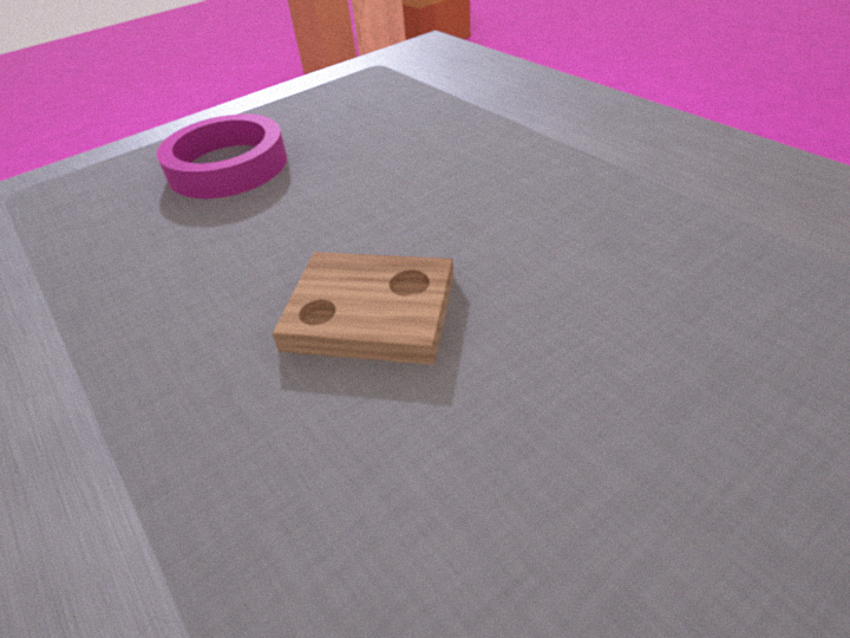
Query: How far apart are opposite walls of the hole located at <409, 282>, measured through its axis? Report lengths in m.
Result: 0.024
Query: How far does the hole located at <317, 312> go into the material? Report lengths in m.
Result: 0.008
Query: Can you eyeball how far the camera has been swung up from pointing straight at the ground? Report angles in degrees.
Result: 46
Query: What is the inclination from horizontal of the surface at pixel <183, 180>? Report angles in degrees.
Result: 90
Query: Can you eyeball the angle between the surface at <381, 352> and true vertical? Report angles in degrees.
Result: 0
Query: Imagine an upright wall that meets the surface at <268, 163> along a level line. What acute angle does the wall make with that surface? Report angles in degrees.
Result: 0
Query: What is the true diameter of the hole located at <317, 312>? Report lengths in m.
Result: 0.021
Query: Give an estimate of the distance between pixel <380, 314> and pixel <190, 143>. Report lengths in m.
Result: 0.290
